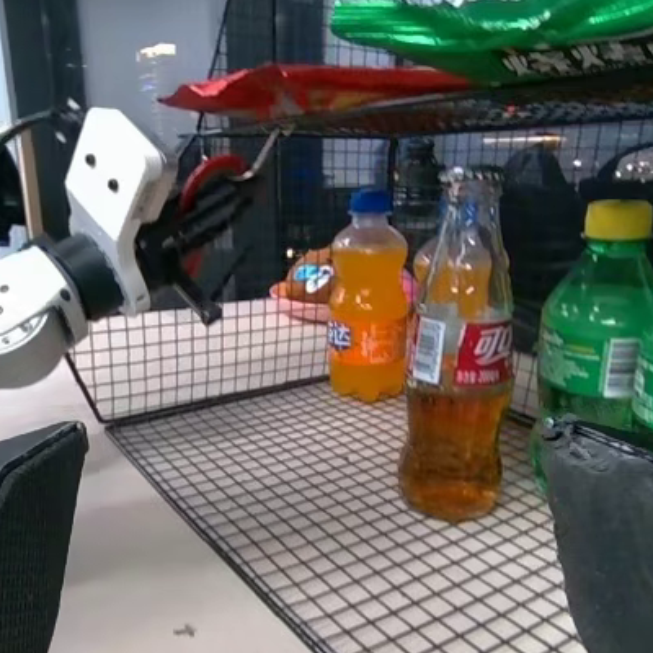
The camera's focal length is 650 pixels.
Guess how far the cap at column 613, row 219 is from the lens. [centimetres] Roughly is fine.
31 centimetres
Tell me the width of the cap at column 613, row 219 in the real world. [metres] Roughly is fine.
0.02 metres
